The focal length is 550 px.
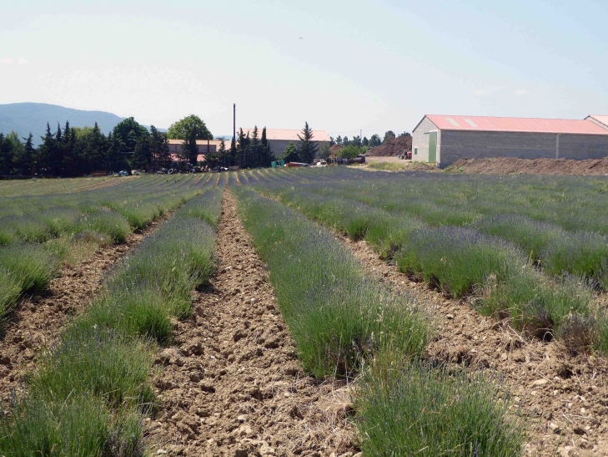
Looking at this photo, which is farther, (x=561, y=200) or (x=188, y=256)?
(x=561, y=200)

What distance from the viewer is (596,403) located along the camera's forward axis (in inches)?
123

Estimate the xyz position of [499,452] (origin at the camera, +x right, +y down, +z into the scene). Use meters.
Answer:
(0.80, 0.91, 2.23)

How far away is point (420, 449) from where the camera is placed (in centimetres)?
211

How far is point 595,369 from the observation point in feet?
11.3

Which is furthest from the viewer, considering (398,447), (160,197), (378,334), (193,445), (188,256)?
(160,197)

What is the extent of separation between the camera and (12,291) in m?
5.51

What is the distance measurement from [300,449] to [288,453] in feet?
0.23

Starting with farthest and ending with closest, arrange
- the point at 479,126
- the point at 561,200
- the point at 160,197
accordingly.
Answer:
the point at 479,126 > the point at 160,197 > the point at 561,200

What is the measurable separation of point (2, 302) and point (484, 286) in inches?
177

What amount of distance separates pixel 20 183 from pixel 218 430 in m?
53.3

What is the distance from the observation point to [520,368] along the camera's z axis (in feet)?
12.4

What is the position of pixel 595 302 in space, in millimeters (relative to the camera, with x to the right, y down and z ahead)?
(2271, 573, 4256)

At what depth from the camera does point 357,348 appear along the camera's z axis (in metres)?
3.65

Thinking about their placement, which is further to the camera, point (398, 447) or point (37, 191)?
point (37, 191)

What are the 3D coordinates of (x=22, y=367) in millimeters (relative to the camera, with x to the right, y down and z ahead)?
(-2179, 1073, 4232)

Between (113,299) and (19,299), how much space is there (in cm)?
207

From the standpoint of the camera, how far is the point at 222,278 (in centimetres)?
753

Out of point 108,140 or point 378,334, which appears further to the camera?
point 108,140

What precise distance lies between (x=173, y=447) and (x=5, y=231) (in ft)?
25.7

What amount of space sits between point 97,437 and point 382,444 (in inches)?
50.6

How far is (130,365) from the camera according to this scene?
336cm

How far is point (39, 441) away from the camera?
234cm
